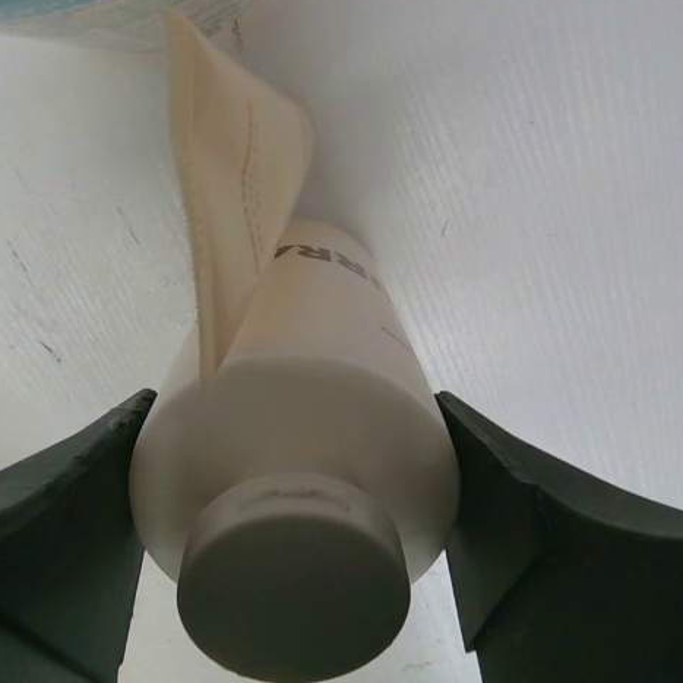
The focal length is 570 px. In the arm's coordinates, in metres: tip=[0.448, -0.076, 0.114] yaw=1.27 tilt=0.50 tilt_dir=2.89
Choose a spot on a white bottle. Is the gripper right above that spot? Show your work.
White bottle: pixel (294, 481)
Spot straight below the gripper: (296, 403)
Error right in the image ≈ 0.001 m
Error up in the image ≈ 0.016 m (measured parallel to the ground, though from here the point appears below the landing spot)
Image right, in the arm's axes = (cos(yaw), sin(yaw)) = (cos(1.27), sin(1.27)) = (0.296, 0.955)
Image up, in the arm's axes = (-sin(yaw), cos(yaw)) = (-0.955, 0.296)
Move = error right × image right + error up × image up = 0.001 × (0.296, 0.955) + 0.016 × (-0.955, 0.296) = (-0.015, 0.006) m
Goal = tip + move = (0.448, -0.076) + (-0.015, 0.006) = (0.433, -0.070) m
Length of the move = √((-0.015)² + 0.006²) = 0.016 m
Lined up (within 0.02 m)? 0.016 < 0.02, so yes
